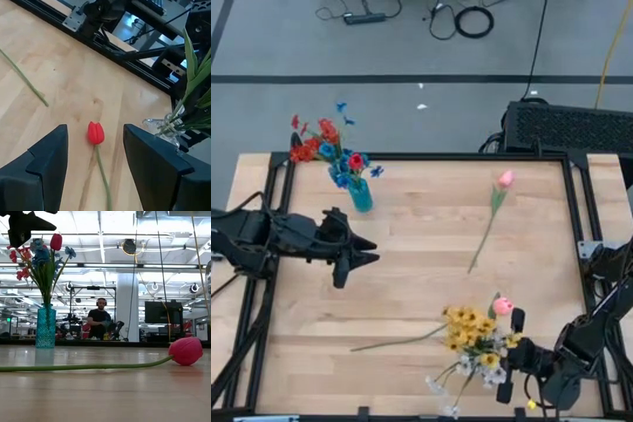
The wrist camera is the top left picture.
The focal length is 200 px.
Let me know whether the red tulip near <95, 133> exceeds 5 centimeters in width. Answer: No.
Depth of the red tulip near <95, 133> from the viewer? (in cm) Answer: 40.9 centimeters, roughly.
